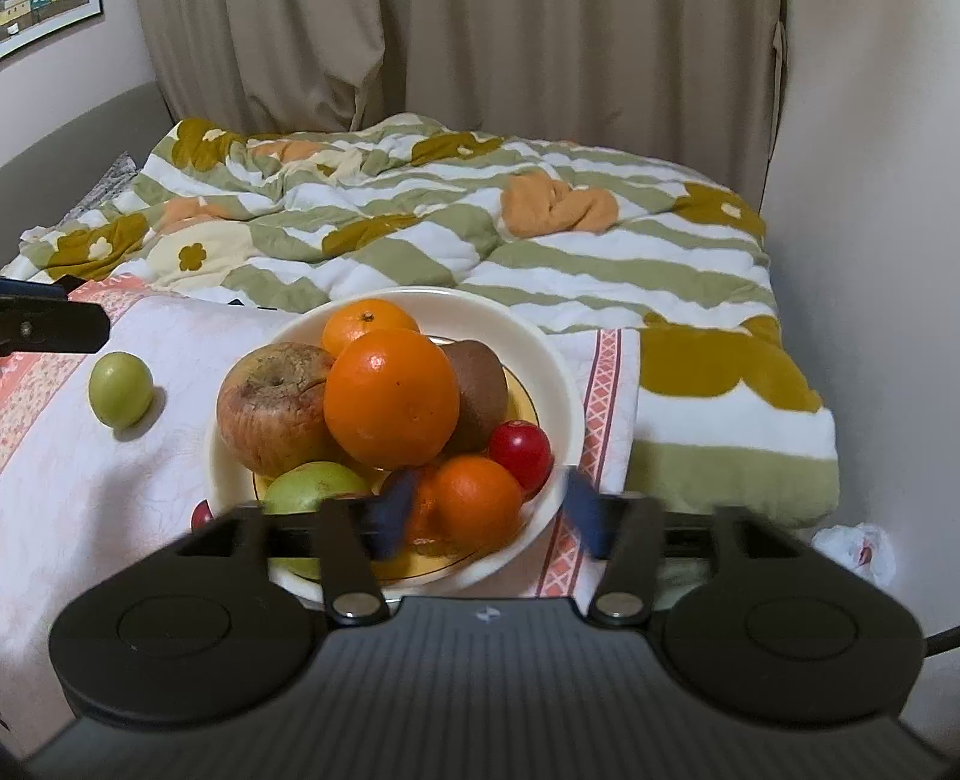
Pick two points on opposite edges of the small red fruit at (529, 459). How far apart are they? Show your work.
True size ≈ 3.3 cm
Endpoints: (499, 425), (546, 478)
Size in the image = sqrt((546 - 499)^2 + (478 - 425)^2) = 71 px
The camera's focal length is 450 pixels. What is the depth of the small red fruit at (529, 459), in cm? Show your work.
Depth = focal length * true size / size in the image = 450 * 3.3 / 71 = 20.9 cm
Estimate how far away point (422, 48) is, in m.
1.054
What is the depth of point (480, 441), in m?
0.215
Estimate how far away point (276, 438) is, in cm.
17.8
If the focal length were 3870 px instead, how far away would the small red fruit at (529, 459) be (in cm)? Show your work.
Depth = focal length * true size / size in the image = 3870 * 3.3 / 71 = 179.9 cm
